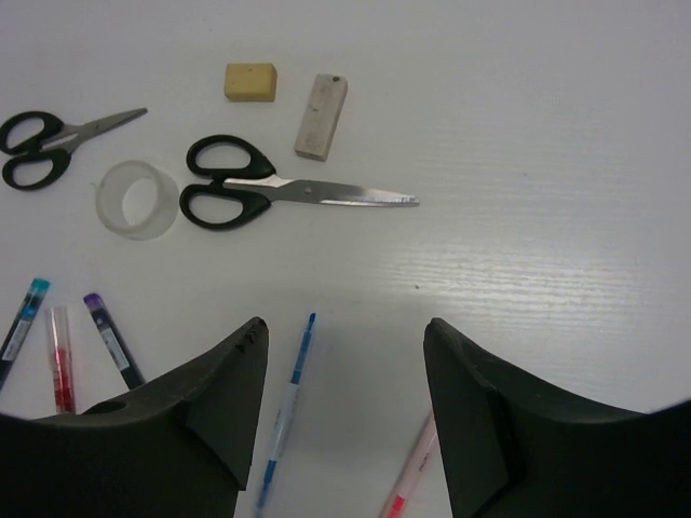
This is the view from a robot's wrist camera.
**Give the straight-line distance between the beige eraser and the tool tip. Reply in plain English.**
The gap is 20.5 cm.

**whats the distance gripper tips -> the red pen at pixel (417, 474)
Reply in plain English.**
approx 14.8 cm

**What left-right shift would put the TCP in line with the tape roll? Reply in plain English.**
Probably 14.9 cm to the left.

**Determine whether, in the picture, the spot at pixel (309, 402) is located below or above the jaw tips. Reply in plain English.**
The spot at pixel (309, 402) appears below the jaw tips in the picture.

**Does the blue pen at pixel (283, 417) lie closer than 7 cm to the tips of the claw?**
no

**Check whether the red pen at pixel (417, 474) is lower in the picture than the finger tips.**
Yes.

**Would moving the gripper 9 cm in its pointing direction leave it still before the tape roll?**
yes

